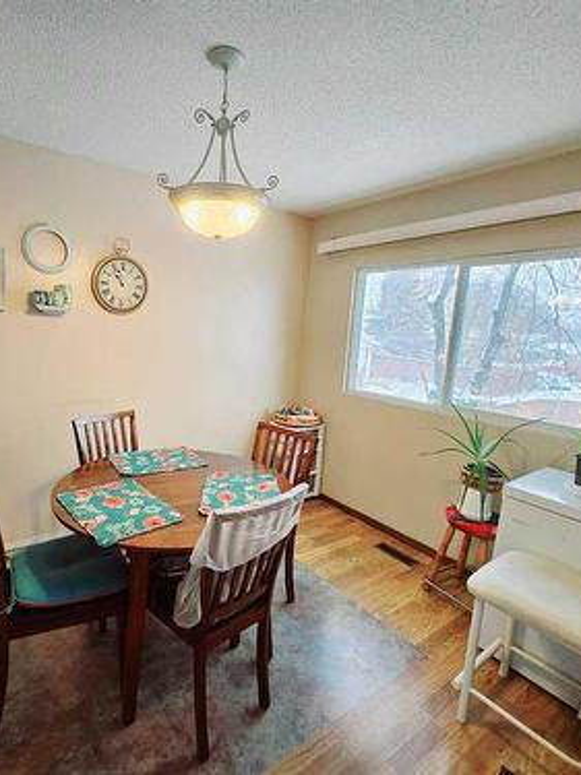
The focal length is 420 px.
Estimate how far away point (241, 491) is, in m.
1.900
